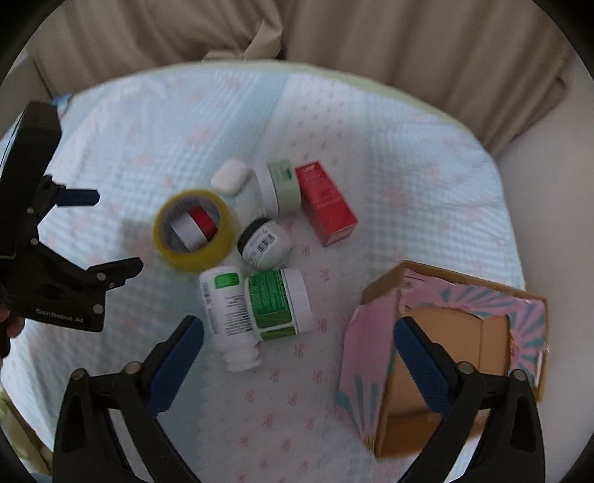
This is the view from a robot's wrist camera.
(1) Depth estimate for the spot at pixel (157, 95), please.
Solution: 36cm.
(2) Between the spot at pixel (282, 182) and the spot at pixel (215, 144), which is nearer the lens?
Solution: The spot at pixel (282, 182).
(3) From this vantage point, how far off is the spot at pixel (226, 87)?
Solution: 38cm.
(4) In terms of distance to the camera, which is greater: the spot at pixel (481, 263) or the spot at pixel (322, 98)?
Solution: The spot at pixel (322, 98).
